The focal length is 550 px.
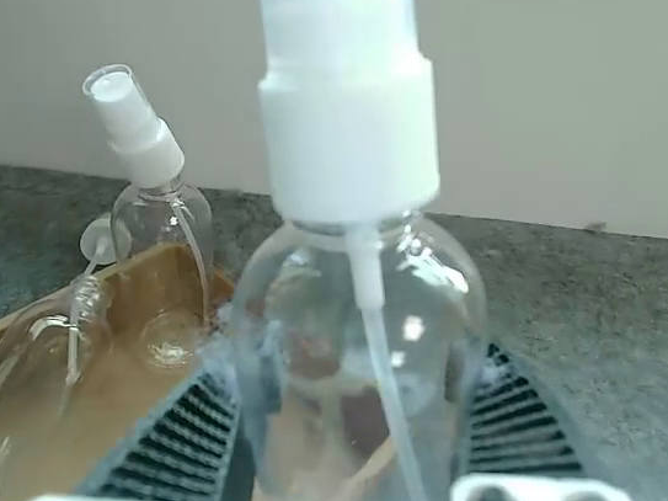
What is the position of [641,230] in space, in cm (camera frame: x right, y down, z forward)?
(22.8, -1.4, 41.9)

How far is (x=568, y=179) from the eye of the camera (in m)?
0.393

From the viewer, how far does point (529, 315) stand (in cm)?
34.4

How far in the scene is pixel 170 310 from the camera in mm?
284

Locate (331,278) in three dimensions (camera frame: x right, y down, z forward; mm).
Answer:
(0, 4, 84)

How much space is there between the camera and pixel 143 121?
199 mm

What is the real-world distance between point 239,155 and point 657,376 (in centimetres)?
29.2

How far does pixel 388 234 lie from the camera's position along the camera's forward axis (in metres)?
0.083

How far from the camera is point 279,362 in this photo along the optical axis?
0.092 meters

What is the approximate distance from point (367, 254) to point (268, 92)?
0.027 metres

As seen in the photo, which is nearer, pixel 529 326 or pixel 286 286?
pixel 286 286

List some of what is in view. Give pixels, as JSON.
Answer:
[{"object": "capped clear bottle", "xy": [353, 335]}]

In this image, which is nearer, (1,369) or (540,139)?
(1,369)

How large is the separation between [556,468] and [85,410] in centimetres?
23.2

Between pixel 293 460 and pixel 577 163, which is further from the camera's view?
pixel 577 163

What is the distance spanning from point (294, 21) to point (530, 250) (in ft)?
1.163

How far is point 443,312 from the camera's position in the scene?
9.0cm

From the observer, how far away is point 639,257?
0.401m
